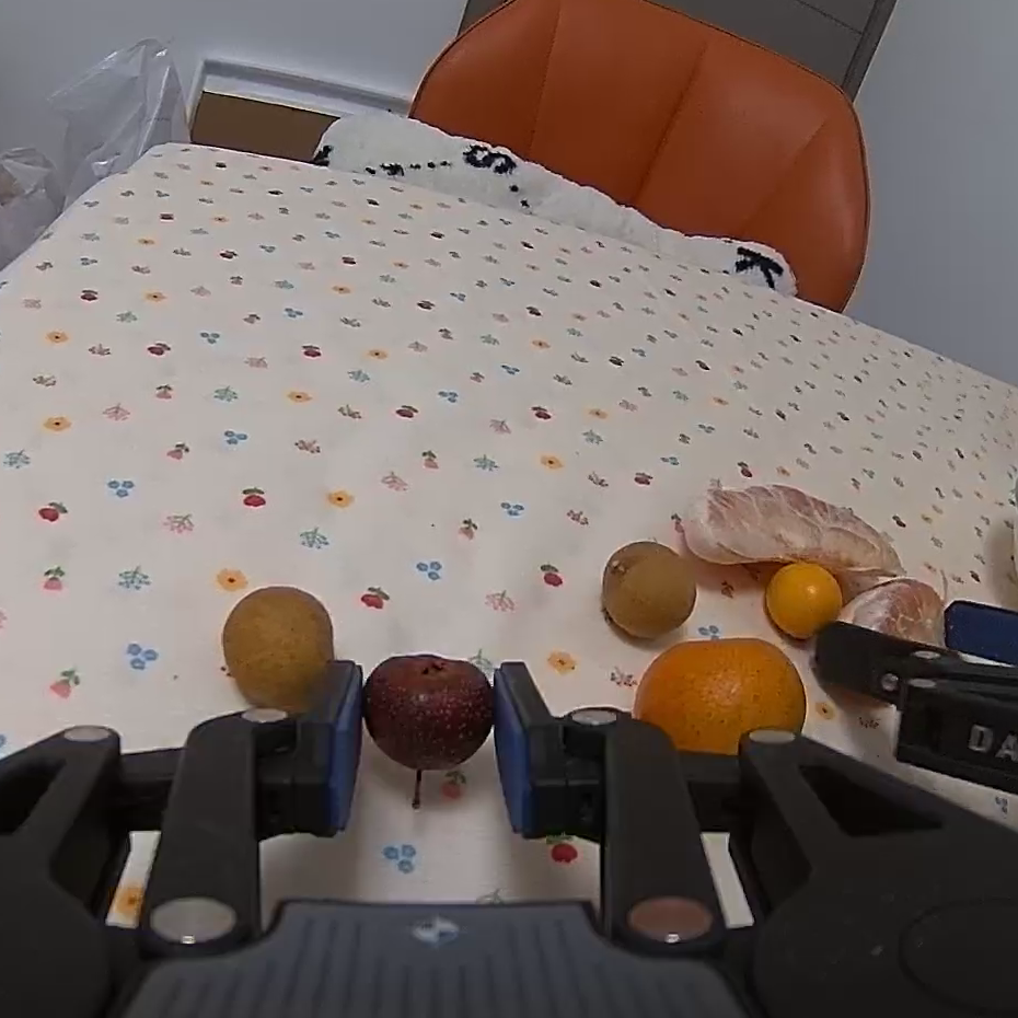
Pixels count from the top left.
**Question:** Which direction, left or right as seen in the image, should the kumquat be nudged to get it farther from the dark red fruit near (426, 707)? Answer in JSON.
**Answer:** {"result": "right"}

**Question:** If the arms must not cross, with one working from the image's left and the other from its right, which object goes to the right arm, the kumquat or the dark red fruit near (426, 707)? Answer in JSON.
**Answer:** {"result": "the kumquat"}

